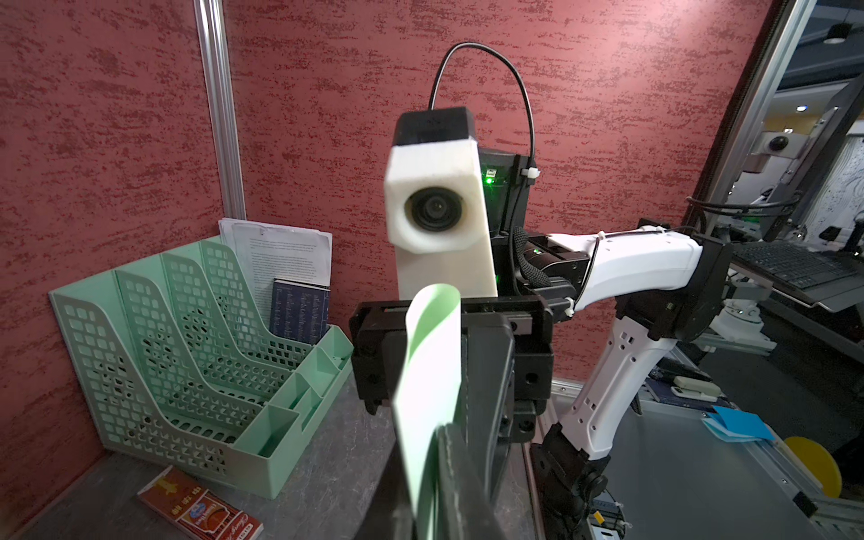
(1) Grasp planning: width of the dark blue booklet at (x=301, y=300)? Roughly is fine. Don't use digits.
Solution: one hundred thirty-one millimetres
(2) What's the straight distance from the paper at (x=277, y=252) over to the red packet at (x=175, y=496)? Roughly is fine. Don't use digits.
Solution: four hundred twenty-nine millimetres
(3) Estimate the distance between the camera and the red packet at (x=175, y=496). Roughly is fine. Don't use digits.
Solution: four hundred fifty millimetres
